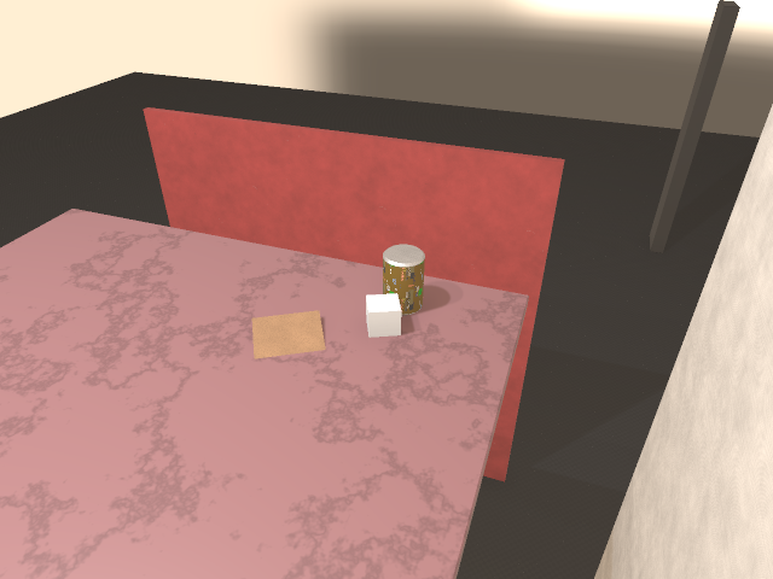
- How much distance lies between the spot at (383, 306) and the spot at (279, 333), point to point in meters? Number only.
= 0.18
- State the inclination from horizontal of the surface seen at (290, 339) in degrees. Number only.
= 11
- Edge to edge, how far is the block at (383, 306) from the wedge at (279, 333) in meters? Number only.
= 0.08
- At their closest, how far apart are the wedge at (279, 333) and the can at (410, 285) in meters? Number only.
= 0.12
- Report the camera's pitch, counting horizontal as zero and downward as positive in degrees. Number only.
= 34
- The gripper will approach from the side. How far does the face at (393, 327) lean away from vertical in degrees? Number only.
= 0
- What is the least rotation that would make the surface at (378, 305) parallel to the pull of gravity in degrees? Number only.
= 89
